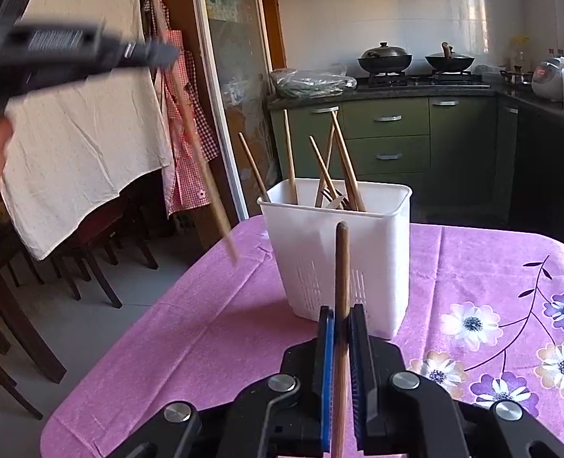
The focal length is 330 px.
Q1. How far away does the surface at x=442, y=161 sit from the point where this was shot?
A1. Seen from the camera, the surface at x=442, y=161 lies at a depth of 1.70m.

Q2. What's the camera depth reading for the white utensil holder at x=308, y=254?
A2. The white utensil holder at x=308, y=254 sits 0.33m from the camera.

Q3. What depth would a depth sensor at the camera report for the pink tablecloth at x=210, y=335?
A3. Relative to the camera, the pink tablecloth at x=210, y=335 sits at a depth of 0.41m.

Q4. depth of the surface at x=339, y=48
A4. The z-distance from the camera to the surface at x=339, y=48 is 1.99m.

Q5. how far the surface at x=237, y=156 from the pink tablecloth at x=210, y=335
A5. The Euclidean distance from the surface at x=237, y=156 to the pink tablecloth at x=210, y=335 measures 1.15m.

